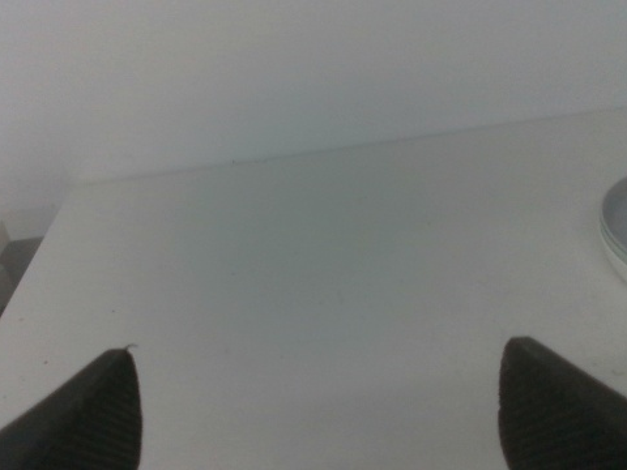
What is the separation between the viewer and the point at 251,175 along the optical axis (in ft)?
1.913

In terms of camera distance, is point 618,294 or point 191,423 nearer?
point 191,423

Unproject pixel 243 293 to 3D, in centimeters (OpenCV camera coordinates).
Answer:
(-5.0, 4.1, 42.0)

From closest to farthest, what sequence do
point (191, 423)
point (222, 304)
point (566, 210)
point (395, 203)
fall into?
point (191, 423)
point (222, 304)
point (566, 210)
point (395, 203)

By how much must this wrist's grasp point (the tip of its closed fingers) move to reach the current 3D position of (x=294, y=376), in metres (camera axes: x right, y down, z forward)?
(-0.012, 0.052, 0.228)

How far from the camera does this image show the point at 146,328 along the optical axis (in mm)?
399

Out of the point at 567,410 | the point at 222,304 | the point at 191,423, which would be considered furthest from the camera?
the point at 222,304

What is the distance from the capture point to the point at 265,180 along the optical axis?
56.9 cm

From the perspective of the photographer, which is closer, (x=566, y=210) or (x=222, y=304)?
(x=222, y=304)

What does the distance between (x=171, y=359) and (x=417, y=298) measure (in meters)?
0.165

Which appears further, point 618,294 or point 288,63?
point 288,63

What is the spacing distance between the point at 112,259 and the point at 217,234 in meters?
0.086

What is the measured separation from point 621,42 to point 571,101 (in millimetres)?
70

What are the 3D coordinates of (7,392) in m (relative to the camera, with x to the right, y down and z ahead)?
(-0.188, 0.097, 0.362)

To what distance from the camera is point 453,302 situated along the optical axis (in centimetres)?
39.1

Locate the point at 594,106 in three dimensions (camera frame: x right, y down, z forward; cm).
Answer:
(29.4, -13.5, 62.9)

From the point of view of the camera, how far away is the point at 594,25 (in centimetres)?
58.7

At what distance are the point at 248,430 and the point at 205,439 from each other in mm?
23

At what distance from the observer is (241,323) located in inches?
15.42

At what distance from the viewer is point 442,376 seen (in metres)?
0.337

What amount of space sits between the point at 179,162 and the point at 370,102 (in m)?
0.204

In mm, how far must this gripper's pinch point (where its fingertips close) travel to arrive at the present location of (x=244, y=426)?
217

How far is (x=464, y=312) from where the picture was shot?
1.250 ft

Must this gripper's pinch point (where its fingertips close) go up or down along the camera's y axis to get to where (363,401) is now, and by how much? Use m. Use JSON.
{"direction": "down", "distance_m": 0.061}

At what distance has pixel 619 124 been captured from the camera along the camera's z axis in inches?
23.38

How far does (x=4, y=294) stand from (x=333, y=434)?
14.62 inches

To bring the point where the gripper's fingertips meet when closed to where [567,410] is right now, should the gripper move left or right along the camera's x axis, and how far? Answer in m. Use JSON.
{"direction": "right", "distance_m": 0.038}
